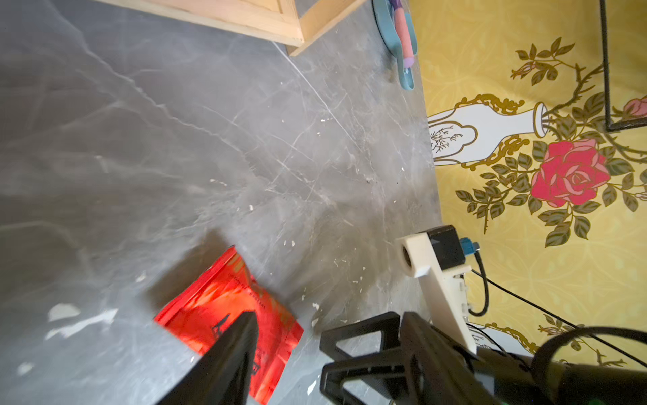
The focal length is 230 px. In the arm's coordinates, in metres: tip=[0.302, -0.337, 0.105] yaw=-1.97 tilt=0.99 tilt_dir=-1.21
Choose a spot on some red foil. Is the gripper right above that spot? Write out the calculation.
Red foil: pixel (224, 304)
Going straight down, the gripper lands at: (230, 289)
Error right in the picture ~ -0.004 m
Error up in the picture ~ -0.009 m
Picture right, in the arm's axes = (cos(yaw), sin(yaw)) = (cos(-1.97), sin(-1.97)) = (-0.389, -0.921)
Picture up, in the arm's axes = (-sin(yaw), cos(yaw)) = (0.921, -0.389)
Move = error right * picture right + error up * picture up = -0.004 * (-0.389, -0.921) + (-0.009) * (0.921, -0.389) = (-0.007, 0.007) m
Goal = tip + move = (0.302, -0.337) + (-0.007, 0.007) = (0.295, -0.330) m
Length of the move = sqrt((-0.007)**2 + 0.007**2) = 0.010 m
Lined up (within 0.02 m)? 0.010 < 0.02, so yes
